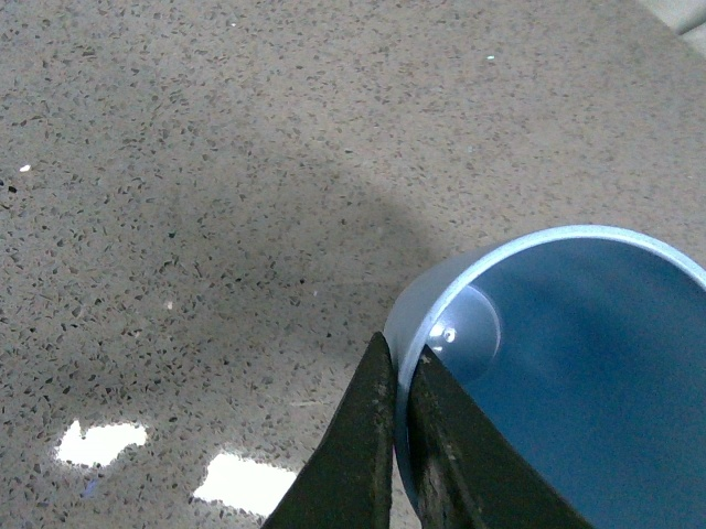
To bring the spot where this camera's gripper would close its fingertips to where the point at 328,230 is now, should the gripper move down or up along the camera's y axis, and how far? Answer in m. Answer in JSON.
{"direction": "up", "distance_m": 0.040}

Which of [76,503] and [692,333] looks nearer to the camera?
[692,333]

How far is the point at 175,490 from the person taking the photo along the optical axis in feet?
0.537

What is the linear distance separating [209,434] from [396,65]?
19.6 centimetres

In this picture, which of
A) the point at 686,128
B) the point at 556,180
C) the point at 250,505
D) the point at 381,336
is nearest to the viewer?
the point at 381,336

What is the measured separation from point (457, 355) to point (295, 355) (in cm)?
6.7

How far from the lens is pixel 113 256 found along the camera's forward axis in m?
0.166

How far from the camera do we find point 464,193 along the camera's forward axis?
0.231 metres

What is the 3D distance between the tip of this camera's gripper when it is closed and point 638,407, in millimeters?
72

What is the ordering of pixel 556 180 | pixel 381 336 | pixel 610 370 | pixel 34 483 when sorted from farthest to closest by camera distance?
1. pixel 556 180
2. pixel 34 483
3. pixel 610 370
4. pixel 381 336

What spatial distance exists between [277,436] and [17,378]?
0.095 m

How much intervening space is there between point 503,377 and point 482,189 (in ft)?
0.367

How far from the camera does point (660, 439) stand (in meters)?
0.111

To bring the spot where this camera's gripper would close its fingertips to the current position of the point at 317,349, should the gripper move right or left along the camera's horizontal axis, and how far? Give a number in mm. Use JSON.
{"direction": "left", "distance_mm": 24}

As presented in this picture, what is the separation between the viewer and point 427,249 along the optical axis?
0.218 meters

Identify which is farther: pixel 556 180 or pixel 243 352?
pixel 556 180

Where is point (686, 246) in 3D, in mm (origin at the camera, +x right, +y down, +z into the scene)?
(227, -17, 296)

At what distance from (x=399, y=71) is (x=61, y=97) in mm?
154

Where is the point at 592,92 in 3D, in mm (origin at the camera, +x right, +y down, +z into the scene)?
(155, -116, 281)

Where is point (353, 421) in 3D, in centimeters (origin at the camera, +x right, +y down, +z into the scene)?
(0.0, 2.4, 7.2)

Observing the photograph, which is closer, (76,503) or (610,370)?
(610,370)

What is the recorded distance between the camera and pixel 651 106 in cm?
30.2

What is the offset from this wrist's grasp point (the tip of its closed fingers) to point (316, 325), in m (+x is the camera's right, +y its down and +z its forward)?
(-0.025, 0.002, 0.090)

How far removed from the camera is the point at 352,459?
64mm

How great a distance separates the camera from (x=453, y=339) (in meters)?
0.165

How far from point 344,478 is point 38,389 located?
0.467 feet

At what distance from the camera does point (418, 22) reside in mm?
237
